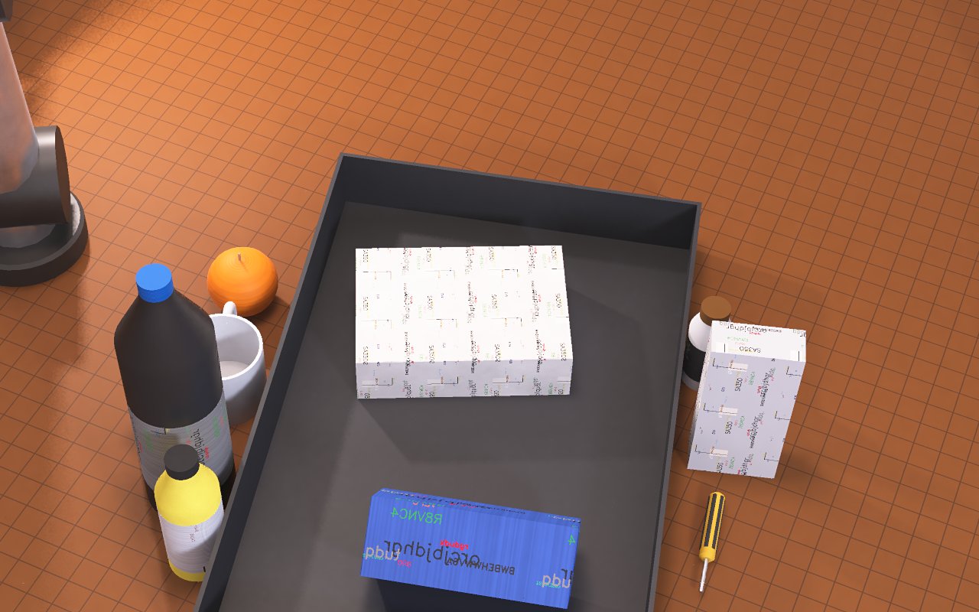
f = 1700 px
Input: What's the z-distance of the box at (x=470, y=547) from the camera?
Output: roughly 1.54 m
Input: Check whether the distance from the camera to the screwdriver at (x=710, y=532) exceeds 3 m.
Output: no
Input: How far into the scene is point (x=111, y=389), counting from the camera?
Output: roughly 1.75 m
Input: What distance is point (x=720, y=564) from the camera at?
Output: roughly 1.63 m
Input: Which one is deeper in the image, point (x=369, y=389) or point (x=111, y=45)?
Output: point (x=111, y=45)
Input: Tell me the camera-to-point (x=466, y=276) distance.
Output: roughly 1.77 m
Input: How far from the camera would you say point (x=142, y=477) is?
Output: roughly 1.68 m
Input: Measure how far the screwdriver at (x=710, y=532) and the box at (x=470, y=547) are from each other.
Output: roughly 0.25 m
